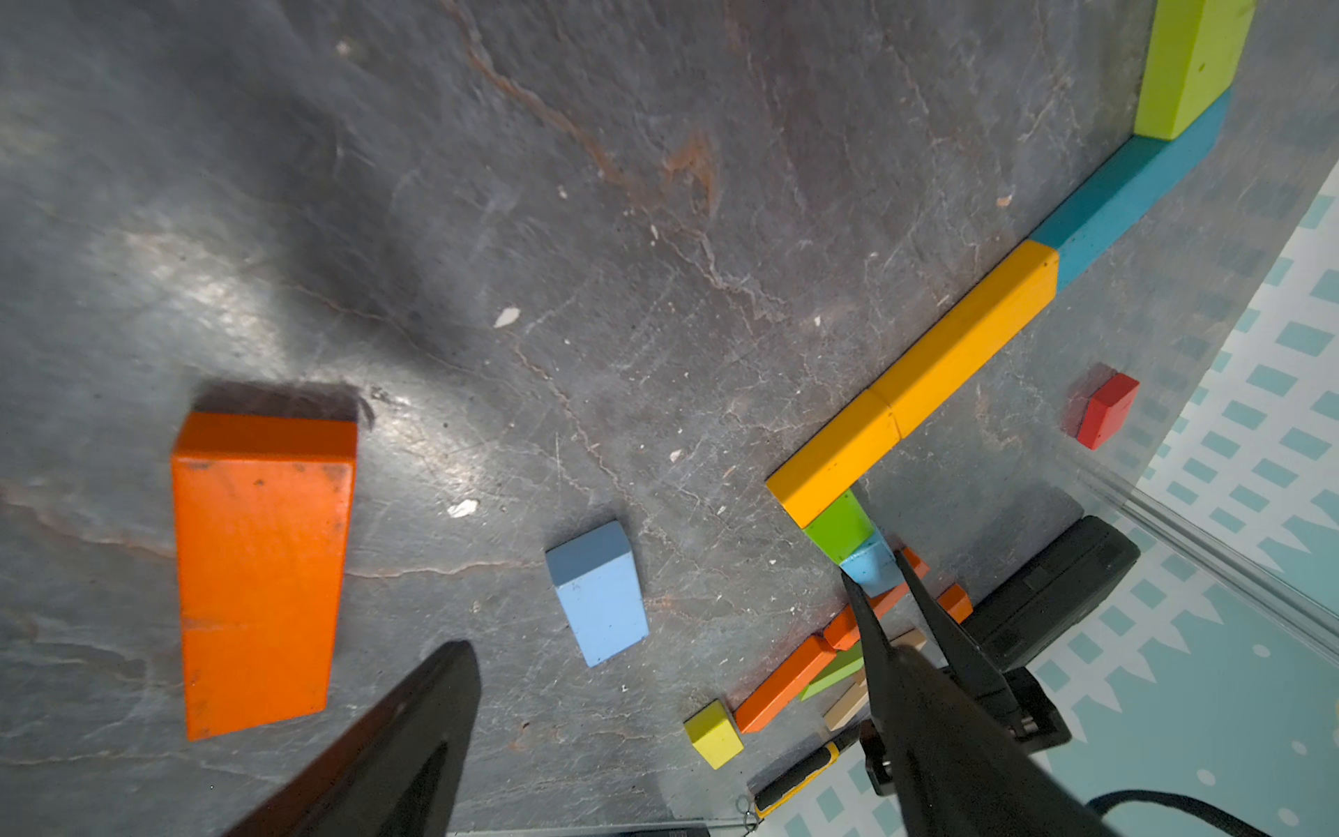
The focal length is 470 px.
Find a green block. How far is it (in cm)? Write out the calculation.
Position in the image: (839, 530)
Endpoints: (820, 548), (862, 509)
Apparent size = √((862 − 820)² + (548 − 509)²) = 57 px
Real size ≈ 2.8 cm
Depth = focal length × real size / apparent size = 470 × 2.8 / 57 = 23.1 cm
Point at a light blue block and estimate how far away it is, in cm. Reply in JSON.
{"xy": [1146, 167], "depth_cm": 18.9}
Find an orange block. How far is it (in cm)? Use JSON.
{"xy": [262, 475], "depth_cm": 9.4}
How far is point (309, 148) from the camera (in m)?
0.083
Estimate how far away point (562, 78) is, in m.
0.094
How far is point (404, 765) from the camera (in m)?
0.074
